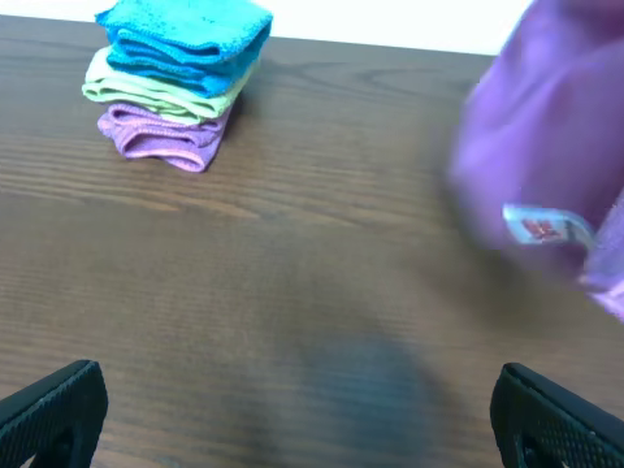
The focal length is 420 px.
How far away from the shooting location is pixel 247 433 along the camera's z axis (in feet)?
0.69

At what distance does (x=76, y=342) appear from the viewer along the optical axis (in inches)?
9.26

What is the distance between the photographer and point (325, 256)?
0.30 meters

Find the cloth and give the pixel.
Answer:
[605,143]

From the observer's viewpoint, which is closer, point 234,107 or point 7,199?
point 7,199

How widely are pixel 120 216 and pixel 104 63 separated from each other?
0.416 ft

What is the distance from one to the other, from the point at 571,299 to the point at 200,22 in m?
0.34

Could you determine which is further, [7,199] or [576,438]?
[7,199]

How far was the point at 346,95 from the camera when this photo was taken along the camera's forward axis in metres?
0.46

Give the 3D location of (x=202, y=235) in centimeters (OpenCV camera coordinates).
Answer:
(-7.9, 0.1, 30.1)

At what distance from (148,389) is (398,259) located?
0.18m

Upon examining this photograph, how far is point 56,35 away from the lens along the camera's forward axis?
1.688ft

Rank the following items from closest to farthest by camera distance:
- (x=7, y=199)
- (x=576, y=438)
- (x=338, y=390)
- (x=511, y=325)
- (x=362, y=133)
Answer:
(x=576, y=438) → (x=338, y=390) → (x=511, y=325) → (x=7, y=199) → (x=362, y=133)

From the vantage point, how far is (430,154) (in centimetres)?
39.6

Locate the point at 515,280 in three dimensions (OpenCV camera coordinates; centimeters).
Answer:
(14.1, 3.2, 29.7)

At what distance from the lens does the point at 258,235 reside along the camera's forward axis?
0.31 meters

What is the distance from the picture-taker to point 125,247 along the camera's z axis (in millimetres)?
287

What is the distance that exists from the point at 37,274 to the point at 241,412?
0.16 metres
